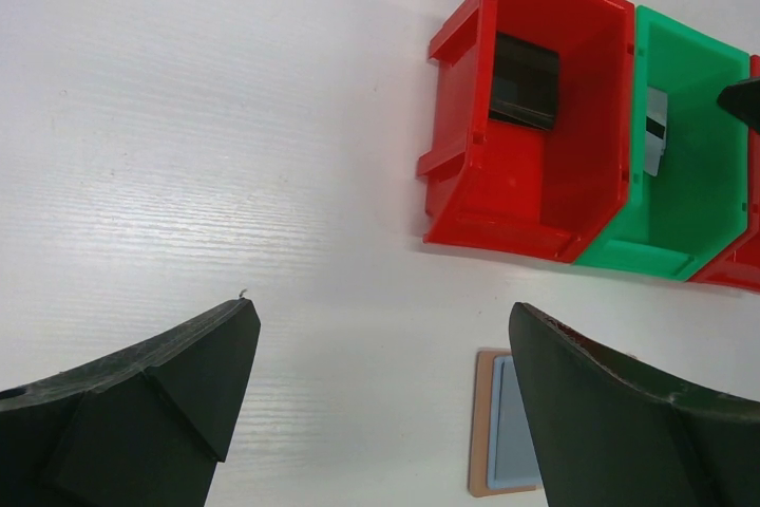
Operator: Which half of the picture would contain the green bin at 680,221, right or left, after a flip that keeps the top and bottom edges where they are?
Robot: Left.
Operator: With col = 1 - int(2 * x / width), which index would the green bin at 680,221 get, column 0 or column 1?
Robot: Column 0.
